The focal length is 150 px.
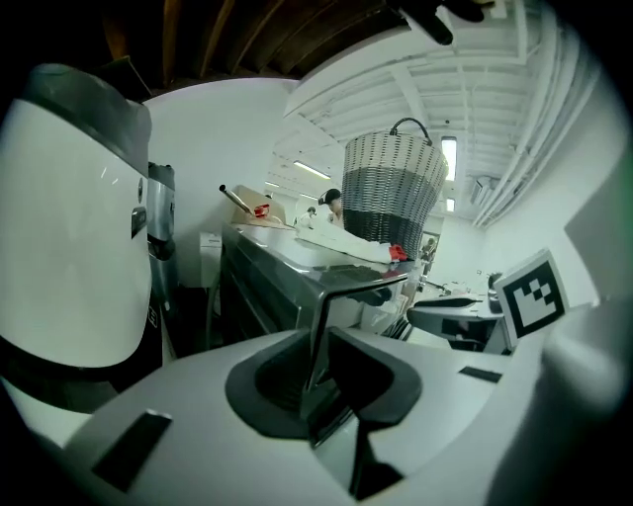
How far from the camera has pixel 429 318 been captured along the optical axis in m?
0.147

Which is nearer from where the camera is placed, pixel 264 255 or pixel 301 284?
pixel 301 284

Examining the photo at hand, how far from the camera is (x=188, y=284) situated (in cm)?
119.4

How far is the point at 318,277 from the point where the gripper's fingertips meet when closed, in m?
0.044

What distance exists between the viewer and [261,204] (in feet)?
4.575

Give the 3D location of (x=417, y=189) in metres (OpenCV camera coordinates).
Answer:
(0.335, -0.215, 0.415)

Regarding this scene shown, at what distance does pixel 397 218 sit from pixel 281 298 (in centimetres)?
45.4

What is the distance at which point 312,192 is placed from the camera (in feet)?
18.326

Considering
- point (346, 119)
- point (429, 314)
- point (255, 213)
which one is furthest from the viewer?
point (346, 119)

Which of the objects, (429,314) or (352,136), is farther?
(352,136)

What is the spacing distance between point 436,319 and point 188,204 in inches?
62.38

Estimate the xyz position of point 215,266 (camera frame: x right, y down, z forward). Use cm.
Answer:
(-67.0, 8.1, 87.9)

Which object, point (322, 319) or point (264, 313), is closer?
point (322, 319)

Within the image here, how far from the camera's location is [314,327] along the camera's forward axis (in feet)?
0.399

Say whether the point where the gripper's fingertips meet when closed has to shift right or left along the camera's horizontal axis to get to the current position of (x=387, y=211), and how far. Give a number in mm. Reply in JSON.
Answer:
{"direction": "right", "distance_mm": 223}

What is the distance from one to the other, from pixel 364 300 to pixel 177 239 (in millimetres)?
1538

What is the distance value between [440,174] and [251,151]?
1550 millimetres

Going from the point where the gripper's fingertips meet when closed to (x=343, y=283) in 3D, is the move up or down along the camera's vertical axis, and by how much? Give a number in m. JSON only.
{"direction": "up", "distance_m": 0.026}

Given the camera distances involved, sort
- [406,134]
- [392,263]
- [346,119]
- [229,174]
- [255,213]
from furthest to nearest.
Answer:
[346,119], [229,174], [255,213], [406,134], [392,263]

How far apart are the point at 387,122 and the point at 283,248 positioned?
2622 mm

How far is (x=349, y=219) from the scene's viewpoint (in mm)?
545

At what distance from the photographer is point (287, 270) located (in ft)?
0.487

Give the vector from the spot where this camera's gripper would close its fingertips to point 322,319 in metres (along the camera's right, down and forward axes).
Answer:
(-0.002, 0.003, 0.013)

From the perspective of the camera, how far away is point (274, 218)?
979 mm

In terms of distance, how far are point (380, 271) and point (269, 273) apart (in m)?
0.148

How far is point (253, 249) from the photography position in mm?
212

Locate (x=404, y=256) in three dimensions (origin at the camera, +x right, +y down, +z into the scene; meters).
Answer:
(0.217, 0.006, 0.338)
